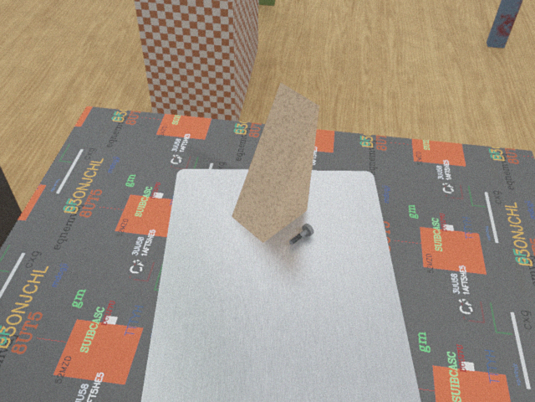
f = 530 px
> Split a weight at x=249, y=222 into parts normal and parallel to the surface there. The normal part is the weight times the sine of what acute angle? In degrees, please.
26 degrees.
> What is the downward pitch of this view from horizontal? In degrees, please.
47 degrees.
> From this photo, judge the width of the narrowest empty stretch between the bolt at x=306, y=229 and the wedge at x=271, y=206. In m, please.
0.017 m.
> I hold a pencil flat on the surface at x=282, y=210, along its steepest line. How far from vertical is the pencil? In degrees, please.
0 degrees.
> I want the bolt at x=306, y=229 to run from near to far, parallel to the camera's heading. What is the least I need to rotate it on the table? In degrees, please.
45 degrees.
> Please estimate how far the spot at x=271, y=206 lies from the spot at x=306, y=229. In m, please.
0.050 m.
